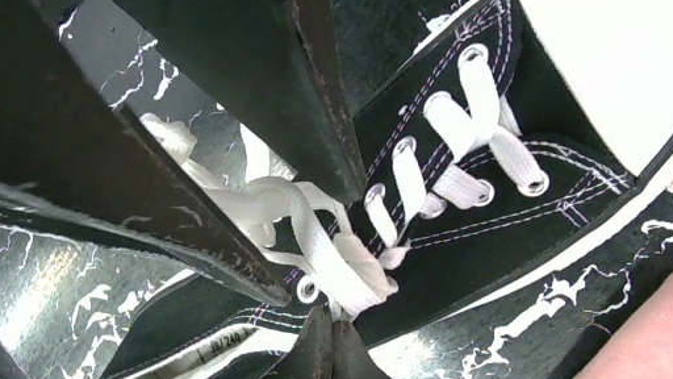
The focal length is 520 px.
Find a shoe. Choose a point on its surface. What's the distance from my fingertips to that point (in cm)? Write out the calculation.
Where the fingertips would meet: at (332, 332), depth ≈ 14.9 cm
Shoe: at (565, 94), depth ≈ 14.8 cm
Forward = object depth − fingertip depth = 14.8 − 14.9 = -0.1 cm
Right of the fingertips ≈ 6.8 cm
Down from the fingertips ≈ -6.9 cm
Total distance = √(forward² + right² + down²) = √((-0.1)² + 6.8² + (-6.9)²) = 9.7 cm
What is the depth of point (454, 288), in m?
0.181
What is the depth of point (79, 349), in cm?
27.7
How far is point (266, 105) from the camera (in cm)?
12.2
